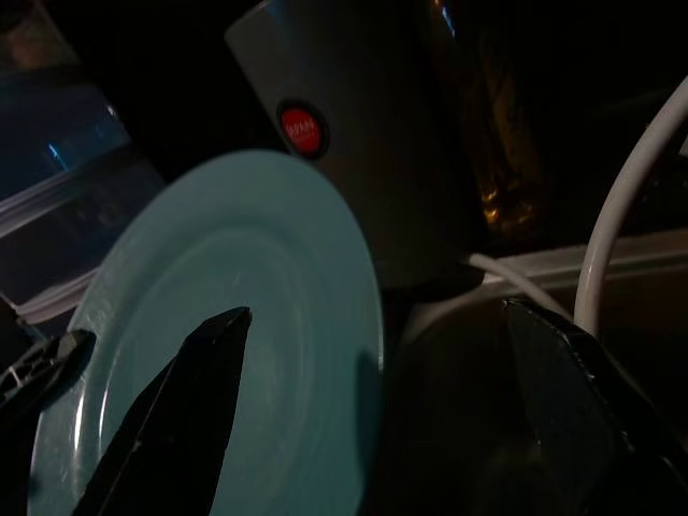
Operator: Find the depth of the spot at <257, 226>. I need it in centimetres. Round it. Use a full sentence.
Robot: The range from the camera to the spot at <257, 226> is 19 cm.
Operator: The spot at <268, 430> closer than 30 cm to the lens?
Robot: Yes.
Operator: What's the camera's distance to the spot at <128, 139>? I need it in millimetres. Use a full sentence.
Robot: The range from the camera to the spot at <128, 139> is 538 mm.
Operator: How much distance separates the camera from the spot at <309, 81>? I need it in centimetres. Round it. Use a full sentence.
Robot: The camera is separated from the spot at <309, 81> by 29 cm.
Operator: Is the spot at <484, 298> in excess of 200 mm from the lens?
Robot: Yes.
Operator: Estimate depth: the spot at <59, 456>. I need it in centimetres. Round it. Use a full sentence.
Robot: Along the camera's viewing axis, the spot at <59, 456> is 21 cm out.
